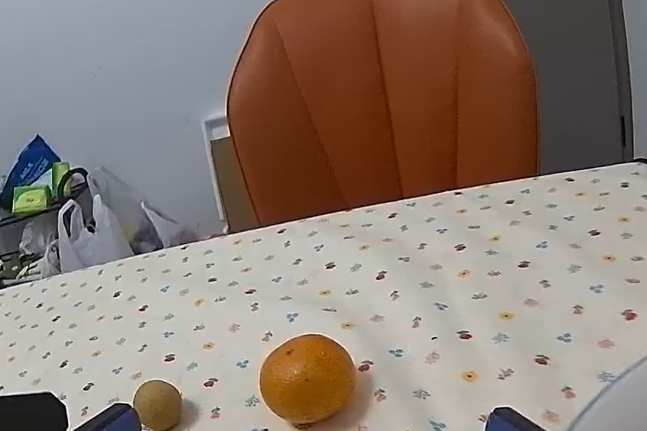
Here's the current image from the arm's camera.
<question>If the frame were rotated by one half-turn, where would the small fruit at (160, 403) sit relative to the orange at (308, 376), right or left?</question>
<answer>right</answer>
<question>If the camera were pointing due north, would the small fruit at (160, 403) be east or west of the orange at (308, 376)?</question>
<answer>west</answer>
